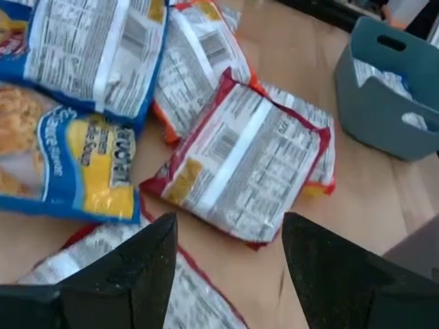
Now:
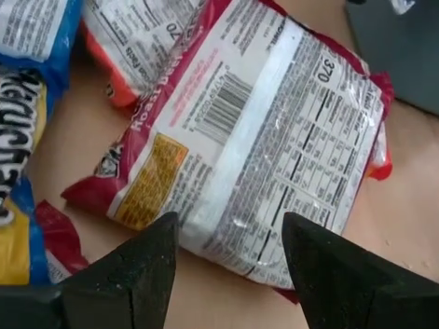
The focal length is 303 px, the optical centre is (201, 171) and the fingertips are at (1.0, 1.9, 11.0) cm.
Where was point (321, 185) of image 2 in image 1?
[275, 188]
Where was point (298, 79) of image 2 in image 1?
[267, 131]
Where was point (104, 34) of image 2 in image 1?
[164, 103]
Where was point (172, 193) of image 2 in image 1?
[193, 186]
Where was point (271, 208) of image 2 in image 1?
[245, 197]
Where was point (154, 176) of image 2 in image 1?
[185, 177]
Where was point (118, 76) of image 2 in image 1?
[170, 126]
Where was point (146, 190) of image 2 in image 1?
[181, 184]
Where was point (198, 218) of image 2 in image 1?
[205, 199]
